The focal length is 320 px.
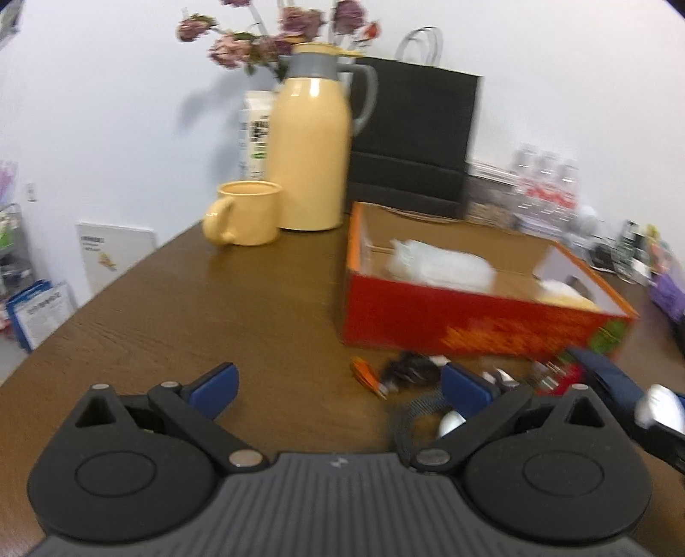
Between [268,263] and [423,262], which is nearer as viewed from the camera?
[423,262]

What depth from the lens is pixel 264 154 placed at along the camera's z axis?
0.484 meters

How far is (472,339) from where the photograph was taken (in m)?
0.262

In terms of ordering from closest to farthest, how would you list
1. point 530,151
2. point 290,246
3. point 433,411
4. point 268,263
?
point 433,411 → point 268,263 → point 290,246 → point 530,151

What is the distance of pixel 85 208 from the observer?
0.845 metres

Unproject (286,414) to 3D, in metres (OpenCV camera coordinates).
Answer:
(-0.038, 0.089, 0.207)

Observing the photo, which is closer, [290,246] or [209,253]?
[209,253]

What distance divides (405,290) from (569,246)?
674mm

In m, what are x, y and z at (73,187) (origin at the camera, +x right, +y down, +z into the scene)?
(-0.961, -0.355, 0.809)

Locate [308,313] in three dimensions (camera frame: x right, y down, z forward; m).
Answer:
(-0.032, 0.027, 0.316)

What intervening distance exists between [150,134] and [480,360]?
93.4 cm

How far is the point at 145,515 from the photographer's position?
1.44 inches

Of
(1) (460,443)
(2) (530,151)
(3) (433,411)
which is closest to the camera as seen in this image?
(1) (460,443)

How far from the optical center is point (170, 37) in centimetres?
56.9

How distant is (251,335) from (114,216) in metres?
0.917

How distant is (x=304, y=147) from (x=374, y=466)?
1.525 ft

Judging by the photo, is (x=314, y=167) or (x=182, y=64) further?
(x=182, y=64)

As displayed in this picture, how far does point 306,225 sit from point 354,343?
0.915 feet

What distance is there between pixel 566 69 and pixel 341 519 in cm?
89.2

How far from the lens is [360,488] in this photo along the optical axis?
0.051 metres

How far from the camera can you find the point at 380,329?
0.860ft

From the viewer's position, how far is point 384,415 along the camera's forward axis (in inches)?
8.47

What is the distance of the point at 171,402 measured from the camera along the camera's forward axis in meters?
0.079
